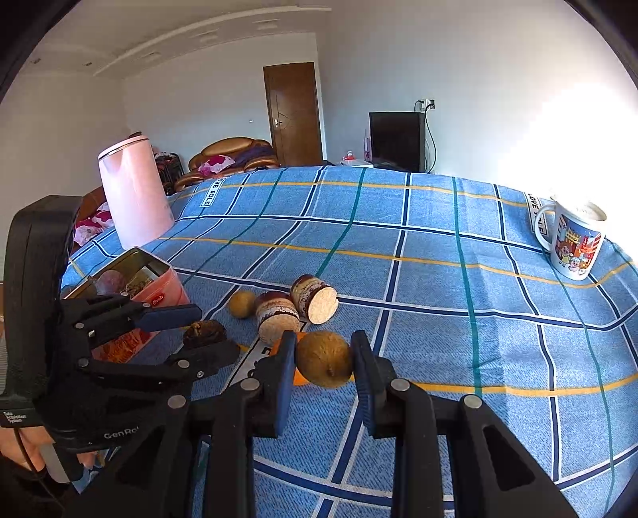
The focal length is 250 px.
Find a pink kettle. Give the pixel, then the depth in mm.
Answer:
(133,191), 341 mm

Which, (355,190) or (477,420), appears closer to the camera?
(477,420)

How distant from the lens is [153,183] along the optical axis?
37.7cm

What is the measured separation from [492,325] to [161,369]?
23.9 cm

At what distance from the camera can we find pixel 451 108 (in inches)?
41.96

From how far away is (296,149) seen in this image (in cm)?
398.9

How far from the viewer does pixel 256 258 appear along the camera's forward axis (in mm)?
296

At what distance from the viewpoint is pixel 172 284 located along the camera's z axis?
212 millimetres

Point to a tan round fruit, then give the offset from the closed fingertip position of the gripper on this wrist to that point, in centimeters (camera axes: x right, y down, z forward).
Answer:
(324,360), offset (0.0, 0.1, -2.6)

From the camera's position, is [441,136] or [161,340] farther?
[441,136]

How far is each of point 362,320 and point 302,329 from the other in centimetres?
5.0

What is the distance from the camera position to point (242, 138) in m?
3.34

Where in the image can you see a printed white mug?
(574, 243)

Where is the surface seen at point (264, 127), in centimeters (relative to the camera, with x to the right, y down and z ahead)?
(-97.5, -252.9, 358.1)

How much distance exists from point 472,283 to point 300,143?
444.8 centimetres

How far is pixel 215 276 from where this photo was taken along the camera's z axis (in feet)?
0.89

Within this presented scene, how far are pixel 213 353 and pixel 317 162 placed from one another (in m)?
4.61

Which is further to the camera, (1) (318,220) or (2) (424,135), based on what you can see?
(2) (424,135)

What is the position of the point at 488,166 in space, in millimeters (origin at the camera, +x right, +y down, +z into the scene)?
(875, -568, 979)

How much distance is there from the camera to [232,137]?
3482 millimetres
